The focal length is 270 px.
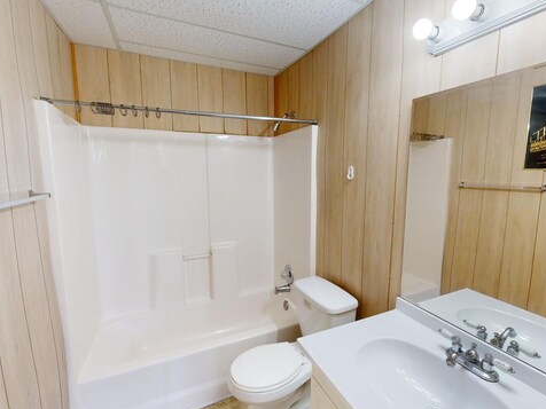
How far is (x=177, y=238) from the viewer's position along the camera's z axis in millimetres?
2241

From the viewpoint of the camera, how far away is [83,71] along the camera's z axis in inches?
75.0

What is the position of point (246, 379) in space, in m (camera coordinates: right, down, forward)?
(-0.13, 0.87, 1.34)

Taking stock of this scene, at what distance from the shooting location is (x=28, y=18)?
1.25m

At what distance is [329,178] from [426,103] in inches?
28.8

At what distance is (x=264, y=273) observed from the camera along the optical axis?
2506 mm

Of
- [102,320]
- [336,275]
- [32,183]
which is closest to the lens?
[32,183]

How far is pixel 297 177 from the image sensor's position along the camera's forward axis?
2.02 metres

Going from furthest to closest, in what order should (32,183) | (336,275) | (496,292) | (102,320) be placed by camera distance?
(102,320) → (336,275) → (32,183) → (496,292)

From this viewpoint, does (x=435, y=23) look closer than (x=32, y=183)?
Yes

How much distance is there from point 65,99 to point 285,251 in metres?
1.78

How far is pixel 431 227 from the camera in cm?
109

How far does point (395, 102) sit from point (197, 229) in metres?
1.74

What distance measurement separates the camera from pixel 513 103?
0.79 metres

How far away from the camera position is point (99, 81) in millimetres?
1939

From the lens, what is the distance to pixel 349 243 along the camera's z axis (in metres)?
1.56

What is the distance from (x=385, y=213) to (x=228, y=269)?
1505mm

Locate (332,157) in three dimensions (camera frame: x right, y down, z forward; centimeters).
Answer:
(38, -29, 166)

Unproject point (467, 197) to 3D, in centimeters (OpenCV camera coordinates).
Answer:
(72, -3, 94)

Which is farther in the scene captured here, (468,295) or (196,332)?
(196,332)

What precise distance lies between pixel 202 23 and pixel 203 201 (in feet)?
4.08

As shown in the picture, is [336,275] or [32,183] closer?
[32,183]

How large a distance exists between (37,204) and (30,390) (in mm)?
737
